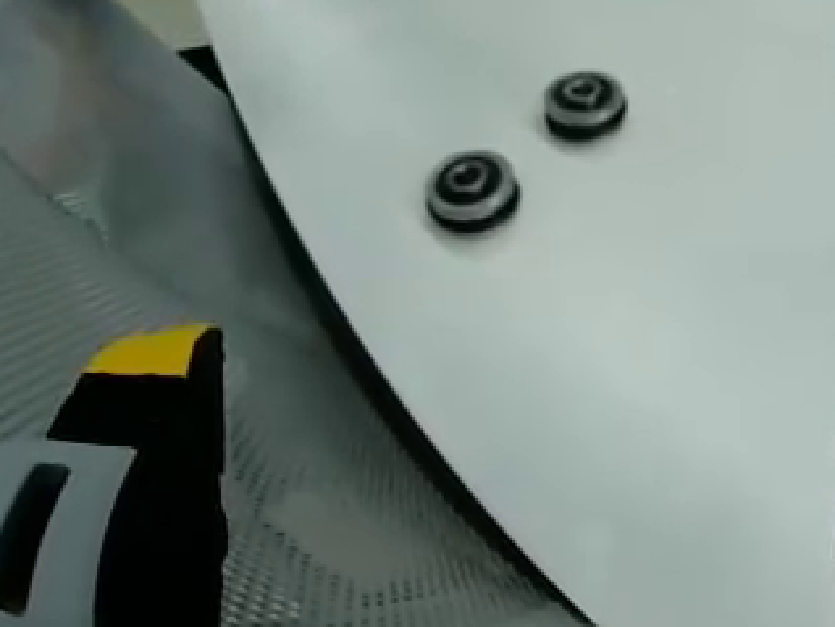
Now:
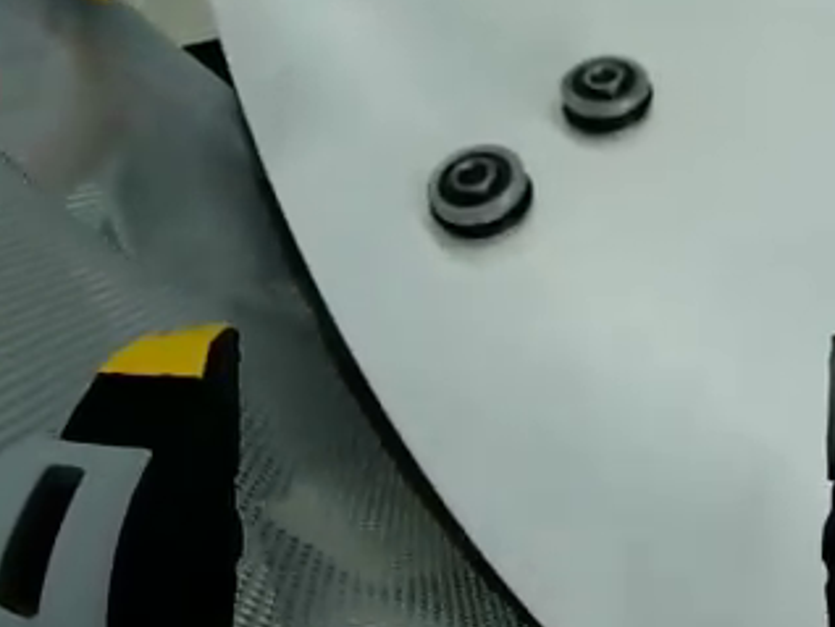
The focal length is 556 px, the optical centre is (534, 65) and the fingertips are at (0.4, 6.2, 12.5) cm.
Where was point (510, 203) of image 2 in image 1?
[499, 202]
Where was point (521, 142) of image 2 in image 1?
[508, 148]
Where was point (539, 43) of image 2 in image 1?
[519, 58]
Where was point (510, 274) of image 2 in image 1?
[504, 269]
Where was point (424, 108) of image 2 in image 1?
[411, 117]
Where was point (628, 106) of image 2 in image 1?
[606, 116]
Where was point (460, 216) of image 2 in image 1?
[455, 213]
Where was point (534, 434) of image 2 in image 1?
[531, 408]
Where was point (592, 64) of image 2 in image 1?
[572, 78]
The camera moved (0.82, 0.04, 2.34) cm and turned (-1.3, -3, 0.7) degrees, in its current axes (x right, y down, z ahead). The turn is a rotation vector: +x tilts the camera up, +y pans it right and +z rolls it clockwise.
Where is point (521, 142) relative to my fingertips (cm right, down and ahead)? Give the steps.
Match in image 1: (508, 148)
Lens distortion: small
With the camera's turn undone = (508, 148) rotated by (1.3, 3, -0.7) degrees = (538, 135)
Parallax in x = 538 - 521 = 17 px
Pixels from centre = 538 - 534 = 4 px
Depth = (focal length * move right - pixels from centre * move ahead) / parallax = (556 * 0.82 - 4 * 2.34) / 17 = (455.92 - 9.36) / 17 = 446.56 / 17 = 26.3 cm
Right of the camera = (x - centre x) * depth / focal length = (521 - 534) * 26.3 / 556 = -0.6 cm
Down from the camera = (y - centre y) * depth / focal length = (142 - 65) * 26.3 / 556 = 3.6 cm
Offset = (right, down, depth) - fingertips = (-0.6, 3.6, 26.3) - (0.4, 6.2, 12.5) = (-1.0, -2.6, 13.8) cm
Between the fingers? no
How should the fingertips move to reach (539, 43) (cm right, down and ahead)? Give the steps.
Match in image 1: (519, 58)
Lens distortion: small
With the camera's turn undone = (519, 58) rotated by (1.3, 3, -0.7) degrees = (548, 45)
Parallax in x = 548 - 539 = 9 px, too small to triangulate
Depth by eye ≈ 33.0 cm
Right of the camera = (x - centre x) * depth / focal length = (539 - 534) * 33.0 / 556 = 0.3 cm
Down from the camera = (y - centre y) * depth / focal length = (43 - 65) * 33.0 / 556 = -1.3 cm
Offset = (right, down, depth) - fingertips = (0.3, -1.3, 33.0) - (0.4, 6.2, 12.5) = (-0.1, -7.5, 20.5) cm
Between the fingers? no
